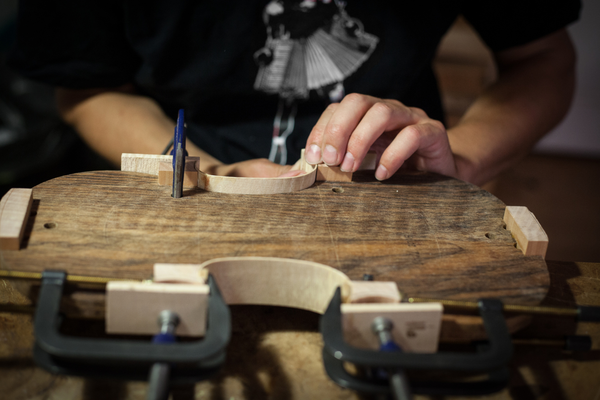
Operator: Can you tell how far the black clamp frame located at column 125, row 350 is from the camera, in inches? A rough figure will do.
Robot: Approximately 14 inches
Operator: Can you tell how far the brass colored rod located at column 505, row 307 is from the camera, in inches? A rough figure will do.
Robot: Approximately 16 inches
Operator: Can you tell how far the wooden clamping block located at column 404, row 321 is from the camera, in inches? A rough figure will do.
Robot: Approximately 15 inches
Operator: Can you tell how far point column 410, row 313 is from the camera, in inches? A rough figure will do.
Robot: Approximately 15 inches
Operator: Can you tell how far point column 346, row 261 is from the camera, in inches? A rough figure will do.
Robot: Approximately 17 inches
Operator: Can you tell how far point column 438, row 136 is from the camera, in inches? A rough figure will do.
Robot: Approximately 21 inches
